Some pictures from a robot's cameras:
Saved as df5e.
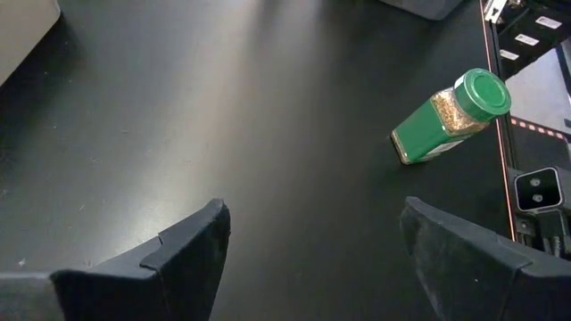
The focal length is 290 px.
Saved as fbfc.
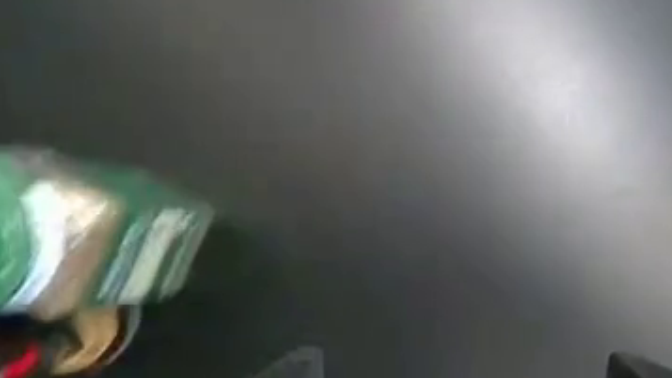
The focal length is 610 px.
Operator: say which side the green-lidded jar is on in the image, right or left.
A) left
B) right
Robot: A
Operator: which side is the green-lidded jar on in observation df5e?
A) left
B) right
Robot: B
